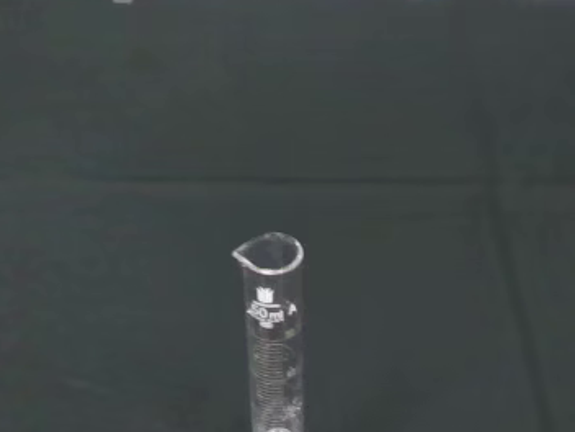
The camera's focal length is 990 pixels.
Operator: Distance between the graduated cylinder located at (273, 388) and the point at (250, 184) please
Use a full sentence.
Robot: Measured point to point, the graduated cylinder located at (273, 388) and the point at (250, 184) are 33.1 cm apart.
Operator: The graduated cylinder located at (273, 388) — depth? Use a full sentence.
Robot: Along the camera's viewing axis, the graduated cylinder located at (273, 388) is 48.8 cm out.
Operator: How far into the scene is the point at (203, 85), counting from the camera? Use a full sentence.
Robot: Along the camera's viewing axis, the point at (203, 85) is 90.7 cm out.
